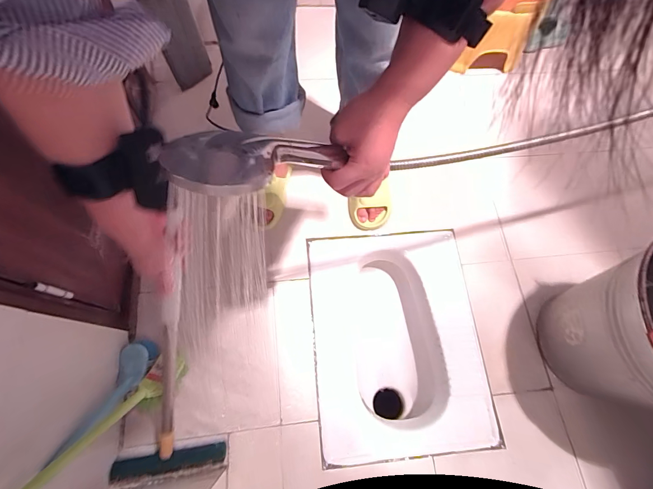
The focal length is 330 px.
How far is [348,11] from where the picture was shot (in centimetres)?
49.3

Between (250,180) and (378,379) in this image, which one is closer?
(250,180)

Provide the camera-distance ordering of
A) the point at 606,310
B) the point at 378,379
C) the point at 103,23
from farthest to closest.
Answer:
1. the point at 378,379
2. the point at 606,310
3. the point at 103,23

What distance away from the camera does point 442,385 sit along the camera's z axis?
0.748m

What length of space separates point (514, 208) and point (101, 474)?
42.68 inches

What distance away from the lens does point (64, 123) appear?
0.248m

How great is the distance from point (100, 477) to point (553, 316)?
94.6cm

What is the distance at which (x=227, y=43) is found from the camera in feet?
1.616

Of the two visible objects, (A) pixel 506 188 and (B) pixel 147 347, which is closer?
(B) pixel 147 347

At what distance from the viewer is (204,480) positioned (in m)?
0.642

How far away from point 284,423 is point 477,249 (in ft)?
2.043

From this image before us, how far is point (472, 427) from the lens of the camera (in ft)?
2.268

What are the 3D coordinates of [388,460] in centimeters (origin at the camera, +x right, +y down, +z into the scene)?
(12.5, 43.2, 66.1)

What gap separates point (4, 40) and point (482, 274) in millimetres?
889

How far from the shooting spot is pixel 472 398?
0.714m

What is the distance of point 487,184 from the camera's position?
2.958 feet

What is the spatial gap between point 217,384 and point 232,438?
10.9 centimetres

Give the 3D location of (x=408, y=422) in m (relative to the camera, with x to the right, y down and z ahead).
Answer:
(0.177, 0.384, 0.714)

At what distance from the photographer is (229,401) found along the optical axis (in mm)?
684

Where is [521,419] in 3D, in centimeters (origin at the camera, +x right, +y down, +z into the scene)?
(41.0, 37.0, 69.7)

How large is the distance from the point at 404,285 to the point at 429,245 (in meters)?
0.127

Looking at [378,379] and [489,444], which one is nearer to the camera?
[489,444]

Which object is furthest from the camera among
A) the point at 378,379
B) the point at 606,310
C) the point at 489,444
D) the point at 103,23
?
the point at 378,379
